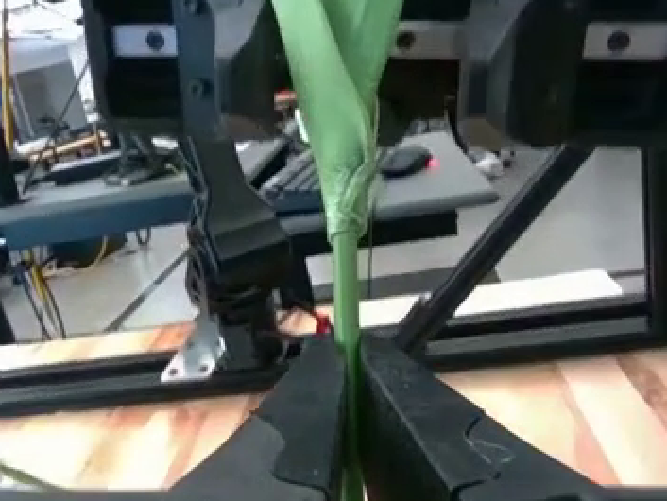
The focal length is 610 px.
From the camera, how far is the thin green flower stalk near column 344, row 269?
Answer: In camera coordinates, the thin green flower stalk near column 344, row 269 has a depth of 10.7 cm.
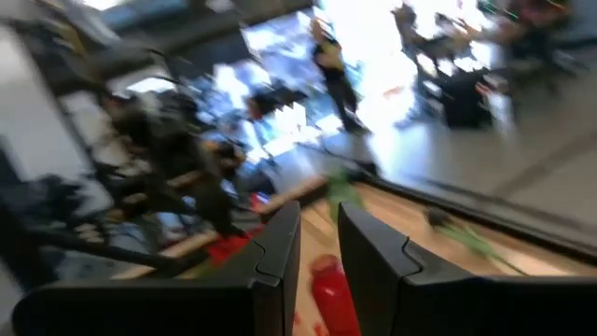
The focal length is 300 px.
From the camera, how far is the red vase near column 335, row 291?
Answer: In camera coordinates, the red vase near column 335, row 291 has a depth of 31.3 cm.
